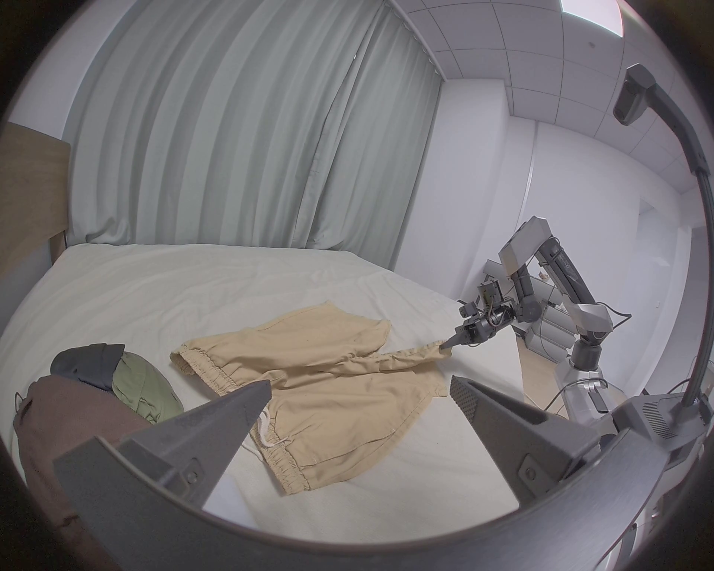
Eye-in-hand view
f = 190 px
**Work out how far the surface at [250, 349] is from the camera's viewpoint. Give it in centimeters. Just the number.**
25.8

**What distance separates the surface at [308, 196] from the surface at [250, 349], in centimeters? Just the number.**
122.4

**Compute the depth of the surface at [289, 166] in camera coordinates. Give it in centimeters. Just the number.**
107.0

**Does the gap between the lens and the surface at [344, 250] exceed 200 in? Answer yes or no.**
No

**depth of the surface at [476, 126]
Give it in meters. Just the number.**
1.527

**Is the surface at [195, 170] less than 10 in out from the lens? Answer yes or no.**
No

